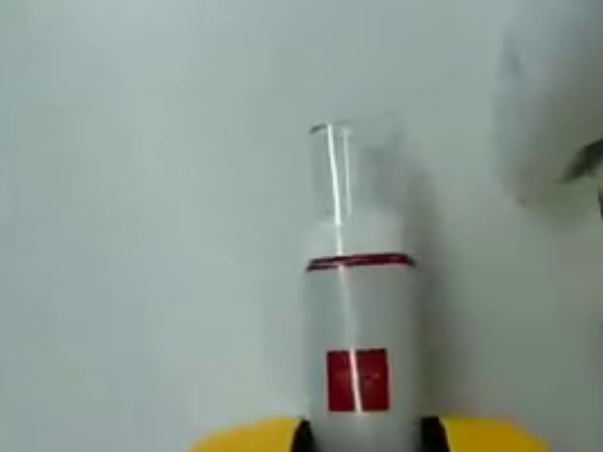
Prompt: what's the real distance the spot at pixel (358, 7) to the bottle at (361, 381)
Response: 14.1 centimeters

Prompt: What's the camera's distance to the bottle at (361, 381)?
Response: 10.2 centimeters

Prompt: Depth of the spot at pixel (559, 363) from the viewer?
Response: 12.3 centimeters

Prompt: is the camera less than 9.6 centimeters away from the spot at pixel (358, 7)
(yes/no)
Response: No

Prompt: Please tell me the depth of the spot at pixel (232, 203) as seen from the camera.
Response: 16.0 centimeters

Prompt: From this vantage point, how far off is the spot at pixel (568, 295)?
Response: 12.8 centimeters

